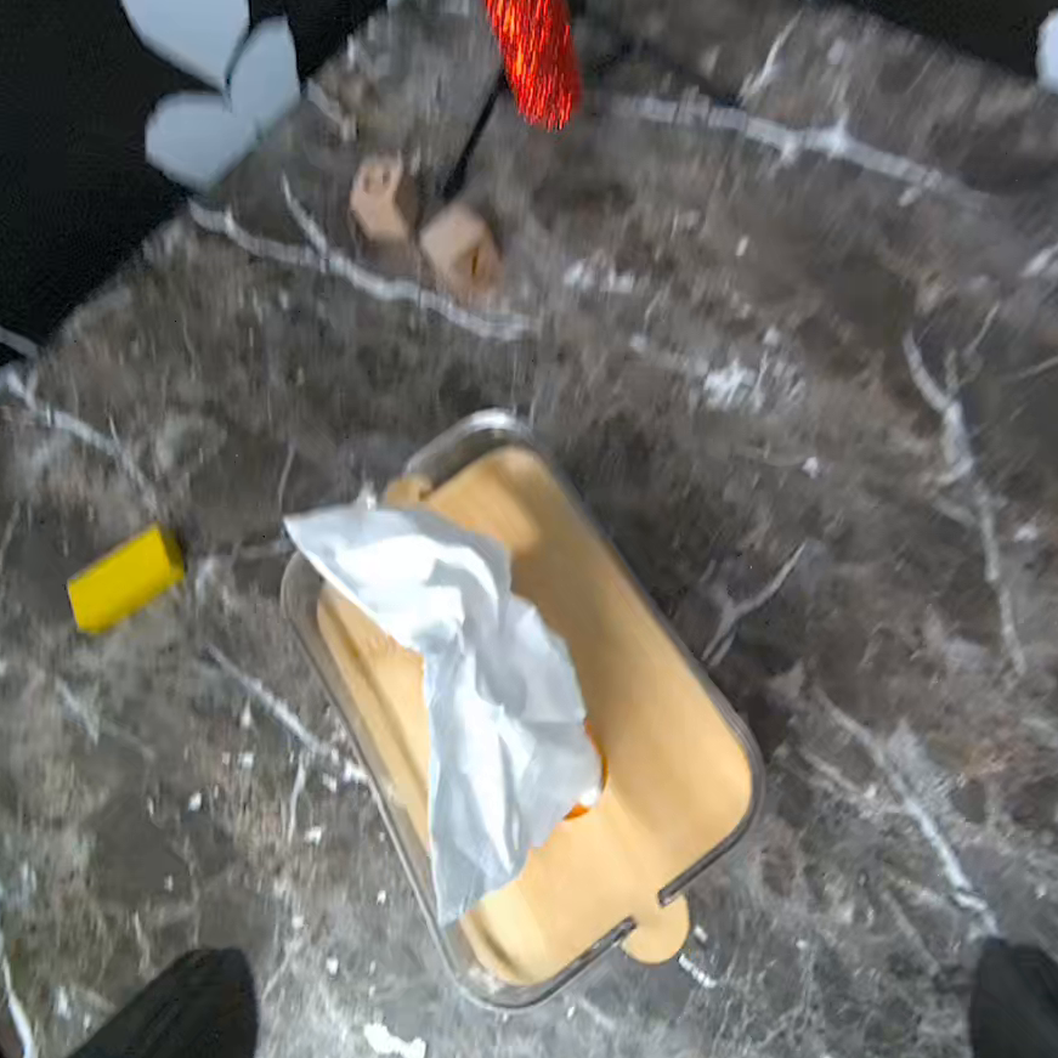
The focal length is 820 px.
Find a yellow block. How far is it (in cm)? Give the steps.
Position in the image: (137, 570)
Opposite edges: (74, 614), (176, 545)
Size in the image = √((176 − 74)² + (614 − 545)²) = 123 px
Actual size ≈ 6.5 cm
Depth = focal length × actual size / size in the image = 820 × 6.5 / 123 = 43.3 cm
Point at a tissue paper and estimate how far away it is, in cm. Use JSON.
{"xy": [429, 575], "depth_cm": 22.8}
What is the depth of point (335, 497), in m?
0.461
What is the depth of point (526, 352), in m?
0.470
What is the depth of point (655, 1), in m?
0.558
